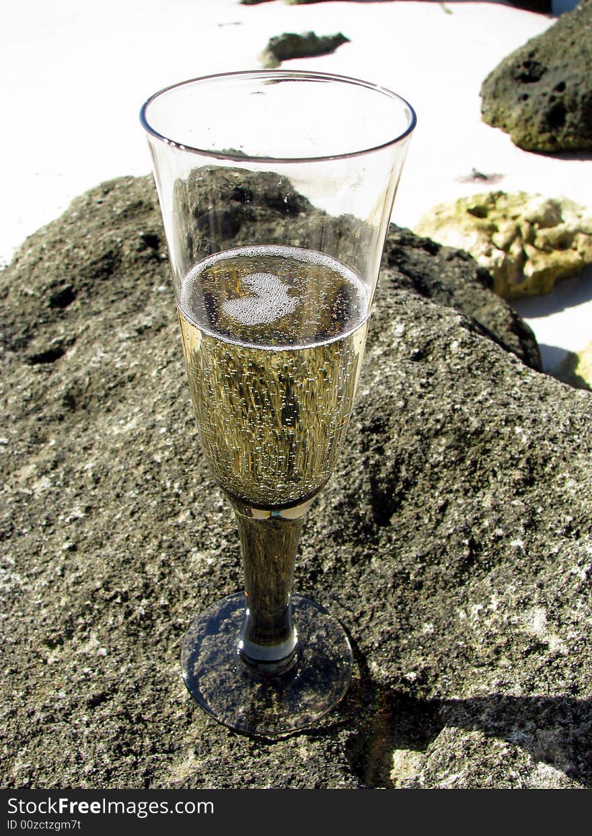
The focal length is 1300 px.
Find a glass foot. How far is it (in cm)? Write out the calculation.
Location: (257, 690)
Edges: (182, 666), (350, 674)
Apparent size = √((350 - 182)² + (674 - 666)²) = 168 px
True size ≈ 5.6 cm
Depth = focal length · true size / apparent size = 1300 · 5.6 / 168 = 43.3 cm
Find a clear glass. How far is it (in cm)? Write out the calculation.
Location: (271, 346)
Edges: (266, 732), (281, 70)
Apparent size = √((281 - 266)² + (732 - 70)²) = 662 px
True size ≈ 18.7 cm
Depth = focal length · true size / apparent size = 1300 · 18.7 / 662 = 36.7 cm
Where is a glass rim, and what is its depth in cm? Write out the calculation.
Location: (278, 77)
Edges: (140, 117), (416, 114)
Apparent size = √((416 - 140)² + (117 - 114)²) = 276 px
True size ≈ 7.7 cm
Depth = focal length · true size / apparent size = 1300 · 7.7 / 276 = 36.3 cm
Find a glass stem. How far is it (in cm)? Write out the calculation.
Location: (268, 587)
Edges: (268, 674), (269, 512)
Apparent size = √((269 - 268)² + (674 - 512)²) = 162 px
True size ≈ 5.3 cm
Depth = focal length · true size / apparent size = 1300 · 5.3 / 162 = 42.5 cm
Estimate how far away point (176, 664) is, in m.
0.43
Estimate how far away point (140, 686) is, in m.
0.42
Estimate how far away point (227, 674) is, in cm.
43.3
